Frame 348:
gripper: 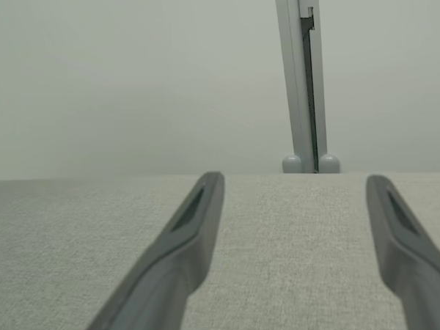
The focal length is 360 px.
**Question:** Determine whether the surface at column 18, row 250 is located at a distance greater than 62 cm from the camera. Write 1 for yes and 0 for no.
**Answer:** 0

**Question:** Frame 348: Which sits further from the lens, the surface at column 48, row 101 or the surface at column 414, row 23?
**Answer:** The surface at column 48, row 101

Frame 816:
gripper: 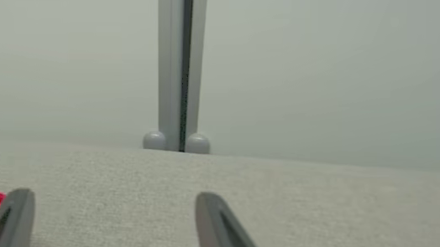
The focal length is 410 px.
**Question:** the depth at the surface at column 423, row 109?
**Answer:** ~63.7 cm

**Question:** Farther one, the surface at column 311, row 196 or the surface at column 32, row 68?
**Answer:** The surface at column 32, row 68

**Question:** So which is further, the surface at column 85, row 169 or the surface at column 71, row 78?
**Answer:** The surface at column 71, row 78

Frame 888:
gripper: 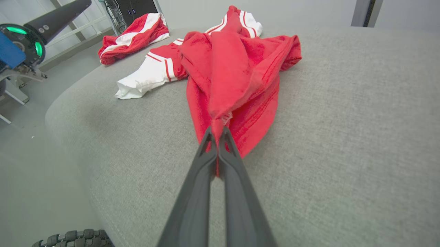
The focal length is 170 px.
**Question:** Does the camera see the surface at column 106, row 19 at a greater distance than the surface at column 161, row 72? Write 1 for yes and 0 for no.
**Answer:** 1

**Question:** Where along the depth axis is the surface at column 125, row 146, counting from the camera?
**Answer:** ~21.8 cm

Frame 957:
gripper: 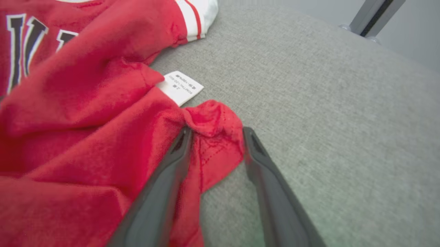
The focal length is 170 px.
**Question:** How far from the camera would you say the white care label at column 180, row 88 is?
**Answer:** ~11.1 cm

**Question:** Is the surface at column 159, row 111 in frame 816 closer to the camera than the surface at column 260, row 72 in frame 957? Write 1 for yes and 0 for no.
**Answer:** 0

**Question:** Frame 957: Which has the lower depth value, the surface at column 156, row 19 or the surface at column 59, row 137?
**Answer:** The surface at column 59, row 137

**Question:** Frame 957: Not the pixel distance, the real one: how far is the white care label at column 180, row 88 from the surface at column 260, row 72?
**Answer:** ~5.9 cm

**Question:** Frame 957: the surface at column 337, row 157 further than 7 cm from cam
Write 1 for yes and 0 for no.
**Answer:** 1

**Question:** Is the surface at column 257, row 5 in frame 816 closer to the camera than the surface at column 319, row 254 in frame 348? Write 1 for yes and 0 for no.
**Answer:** 0

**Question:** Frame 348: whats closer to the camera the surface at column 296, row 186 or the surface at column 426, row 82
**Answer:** The surface at column 296, row 186

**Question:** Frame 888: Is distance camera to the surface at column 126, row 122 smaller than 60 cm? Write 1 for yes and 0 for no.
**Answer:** 1

